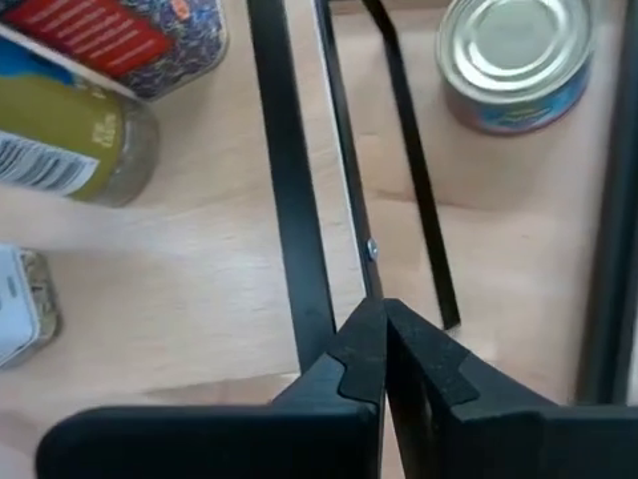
The point at column 375, row 44 closer than the point at column 626, row 359?
Answer: nope
If I'm looking through this camera, how far away is the point at column 548, row 93? Use millimetres. A rough figure will do. Tell me briefly.
Answer: Roughly 213 mm from the viewpoint.
I'm wondering how far the point at column 375, row 44 is from the point at column 548, row 93. Use millimetres. A rough figure will do. Tell me briefly.
Answer: That's roughly 133 mm.
I'd like the distance from the camera to the point at column 439, row 370. Use millimetres. A rough figure will do. Tell me briefly.
Answer: The camera is 67 mm from the point at column 439, row 370.
What is the depth value of the point at column 414, row 33? Use millimetres. A rough figure will do. Tell me briefly.
Answer: The camera is 290 mm from the point at column 414, row 33.
Which is the closer of the two, the point at column 552, row 382 or the point at column 593, row 411? Tell me briefly.
Answer: The point at column 593, row 411 is nearer the lens.
